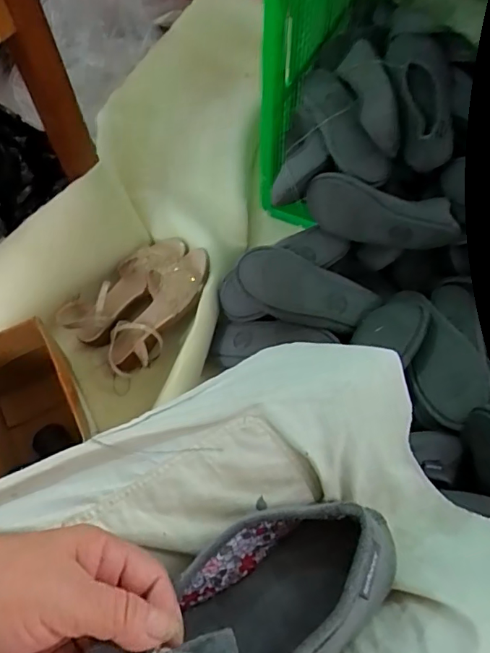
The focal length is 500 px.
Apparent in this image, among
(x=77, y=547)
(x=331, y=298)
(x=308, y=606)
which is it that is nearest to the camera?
(x=77, y=547)

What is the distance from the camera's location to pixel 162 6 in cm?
131.7

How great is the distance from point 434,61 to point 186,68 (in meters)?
0.651

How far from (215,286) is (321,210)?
21.0 cm

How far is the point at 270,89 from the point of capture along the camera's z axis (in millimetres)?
804

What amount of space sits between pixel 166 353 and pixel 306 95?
0.492m

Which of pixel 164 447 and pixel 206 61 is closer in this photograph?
pixel 164 447

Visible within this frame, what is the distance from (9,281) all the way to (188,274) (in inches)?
11.72

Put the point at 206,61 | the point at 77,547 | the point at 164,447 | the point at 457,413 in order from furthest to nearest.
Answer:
the point at 206,61
the point at 457,413
the point at 164,447
the point at 77,547

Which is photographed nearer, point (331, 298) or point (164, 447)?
point (164, 447)

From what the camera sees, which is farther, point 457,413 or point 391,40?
point 391,40

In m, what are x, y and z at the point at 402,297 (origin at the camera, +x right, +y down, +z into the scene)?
(0.244, -0.045, 0.779)

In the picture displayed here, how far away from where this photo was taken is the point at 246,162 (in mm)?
984

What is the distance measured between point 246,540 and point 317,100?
74.6cm

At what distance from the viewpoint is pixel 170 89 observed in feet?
3.968

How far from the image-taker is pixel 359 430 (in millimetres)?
358

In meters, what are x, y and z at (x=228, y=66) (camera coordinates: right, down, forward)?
(-0.041, -0.651, 1.257)

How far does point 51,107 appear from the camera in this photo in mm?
731

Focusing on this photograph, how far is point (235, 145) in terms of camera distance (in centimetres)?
96.4

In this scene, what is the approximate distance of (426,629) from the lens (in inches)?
11.97

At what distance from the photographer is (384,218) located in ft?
2.492

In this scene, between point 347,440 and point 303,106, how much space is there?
0.673 meters

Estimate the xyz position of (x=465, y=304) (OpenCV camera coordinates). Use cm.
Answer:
(34.7, -3.5, 79.0)
